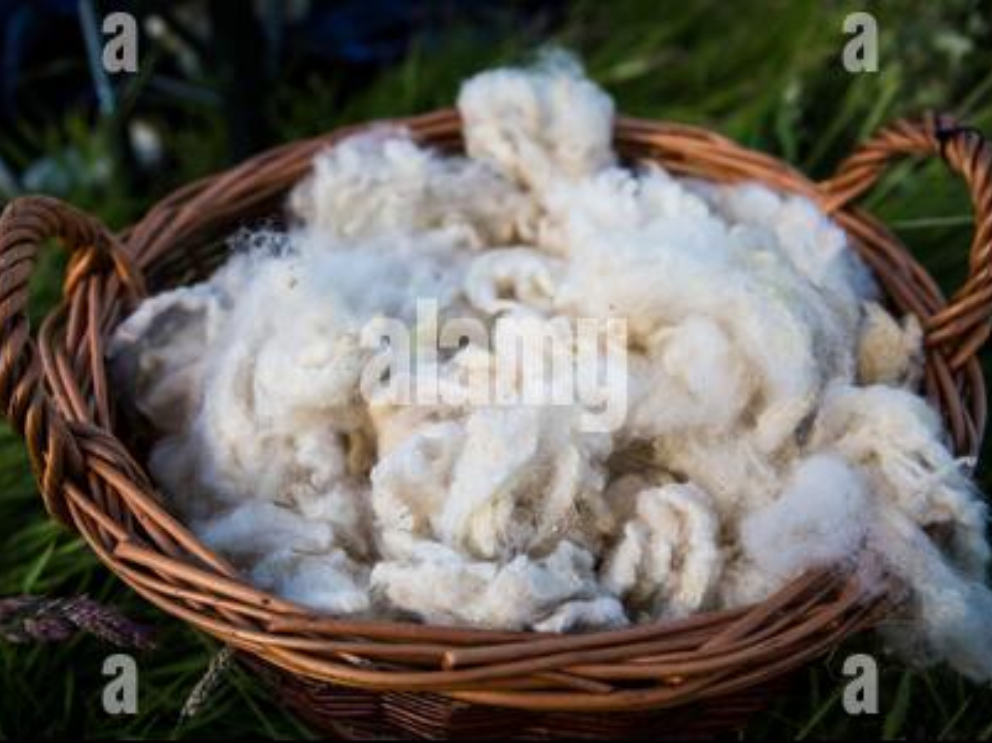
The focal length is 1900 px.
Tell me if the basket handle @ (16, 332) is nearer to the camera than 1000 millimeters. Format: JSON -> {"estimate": true}
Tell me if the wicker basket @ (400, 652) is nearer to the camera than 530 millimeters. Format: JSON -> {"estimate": false}
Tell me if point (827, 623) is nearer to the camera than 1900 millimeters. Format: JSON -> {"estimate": true}
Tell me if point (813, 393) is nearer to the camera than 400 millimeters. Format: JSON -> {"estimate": false}
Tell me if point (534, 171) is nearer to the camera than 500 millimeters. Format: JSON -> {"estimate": false}
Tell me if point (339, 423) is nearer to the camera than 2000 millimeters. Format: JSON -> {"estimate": true}
